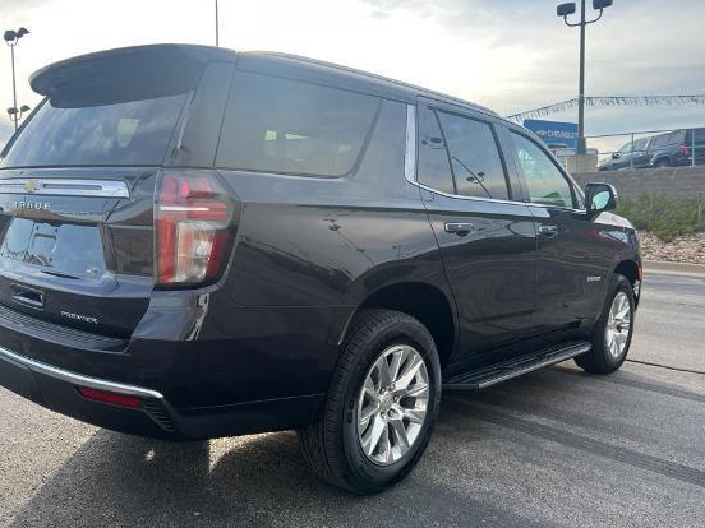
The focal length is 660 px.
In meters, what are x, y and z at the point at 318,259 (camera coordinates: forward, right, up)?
(2.74, -0.14, 0.02)

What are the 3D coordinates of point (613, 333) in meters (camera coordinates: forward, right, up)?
(5.49, 2.14, -0.57)

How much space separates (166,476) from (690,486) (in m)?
2.60

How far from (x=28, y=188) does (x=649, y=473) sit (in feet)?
11.1

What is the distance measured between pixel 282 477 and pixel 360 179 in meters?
1.51

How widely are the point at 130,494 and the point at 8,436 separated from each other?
1.15 metres

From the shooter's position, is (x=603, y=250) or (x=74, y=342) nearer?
(x=74, y=342)

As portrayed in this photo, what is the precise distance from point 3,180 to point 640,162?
2596cm

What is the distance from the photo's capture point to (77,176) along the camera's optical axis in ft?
9.07

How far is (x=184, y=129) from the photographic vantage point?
2555mm

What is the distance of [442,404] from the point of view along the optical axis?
453 cm

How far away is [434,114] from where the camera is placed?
3701 millimetres

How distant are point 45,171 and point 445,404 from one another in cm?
290

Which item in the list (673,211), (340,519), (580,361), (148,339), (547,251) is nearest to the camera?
(148,339)

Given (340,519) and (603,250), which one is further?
(603,250)

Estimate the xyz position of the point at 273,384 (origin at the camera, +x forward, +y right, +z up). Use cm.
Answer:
(266, -32, -48)

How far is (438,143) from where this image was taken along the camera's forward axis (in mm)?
3663

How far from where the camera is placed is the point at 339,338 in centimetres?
284

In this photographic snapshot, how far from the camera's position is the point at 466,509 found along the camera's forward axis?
9.90 ft

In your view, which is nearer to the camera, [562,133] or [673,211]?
[673,211]

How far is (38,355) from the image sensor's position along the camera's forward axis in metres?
2.70

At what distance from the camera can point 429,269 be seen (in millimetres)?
3324

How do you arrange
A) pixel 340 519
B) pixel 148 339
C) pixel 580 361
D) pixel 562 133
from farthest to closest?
pixel 562 133, pixel 580 361, pixel 340 519, pixel 148 339
